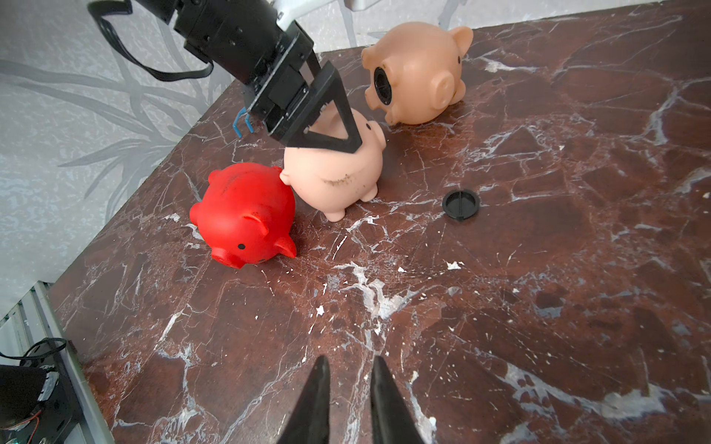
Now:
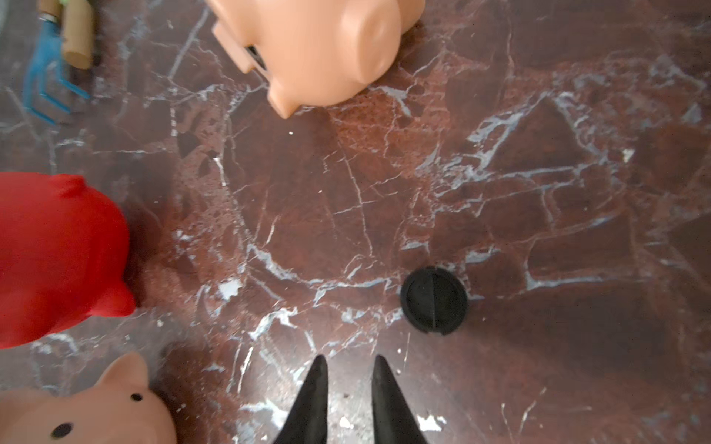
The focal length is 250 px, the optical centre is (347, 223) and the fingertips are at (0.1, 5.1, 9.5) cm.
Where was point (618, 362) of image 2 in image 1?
[560, 229]
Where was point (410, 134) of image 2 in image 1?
[453, 140]
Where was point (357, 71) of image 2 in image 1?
[433, 101]
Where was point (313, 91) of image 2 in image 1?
[411, 111]
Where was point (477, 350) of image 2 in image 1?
[484, 229]
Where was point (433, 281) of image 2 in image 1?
[461, 195]
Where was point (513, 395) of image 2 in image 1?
[503, 248]
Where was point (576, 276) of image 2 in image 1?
[537, 194]
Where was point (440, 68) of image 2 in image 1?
[471, 116]
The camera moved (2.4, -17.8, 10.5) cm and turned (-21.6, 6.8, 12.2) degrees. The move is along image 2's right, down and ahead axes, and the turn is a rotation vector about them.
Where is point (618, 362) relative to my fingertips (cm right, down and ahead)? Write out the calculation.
In image 1: (560, 229)
Lens distortion: small
Without the rotation = (560, 229) rotated by (21.6, -6.8, -12.2) degrees = (517, 91)
Parallax in y = 91 − 362 = -271 px
Pixels from centre = 91 − 223 = -132 px
Depth = (focal length × move down − pixels from centre × move ahead) / parallax = (250 × (-17.8) − (-132) × 10.5) / (-271) = (-4450 − (-1386)) / (-271) = -3064 / (-271) = 11.3 cm
Right of the camera ≈ 12.3 cm
Down from the camera ≈ 5.9 cm
From the fingertips = (right, down, depth) − fingertips = (12.3, 5.9, 11.3) − (0.1, 5.1, 9.5) = (12.2, 0.8, 1.8) cm
Between the fingers? no
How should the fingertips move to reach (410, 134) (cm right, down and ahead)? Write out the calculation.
In image 1: (453, 140)
Lens distortion: small
Without the rotation = (453, 140) rotated by (21.6, -6.8, -12.2) degrees = (406, -3)
Parallax in y = -3 − 134 = -137 px
Pixels from centre = -3 − 223 = -226 px
Depth = (focal length × move down − pixels from centre × move ahead) / parallax = (250 × (-17.8) − (-226) × 10.5) / (-137) = (-4450 − (-2373)) / (-137) = -2077 / (-137) = 15.2 cm
Right of the camera ≈ 3.8 cm
Down from the camera ≈ -5.1 cm
From the fingertips = (right, down, depth) − fingertips = (3.8, -5.1, 15.2) − (0.1, 5.1, 9.5) = (3.7, -10.2, 5.7) cm
Between the fingers? no
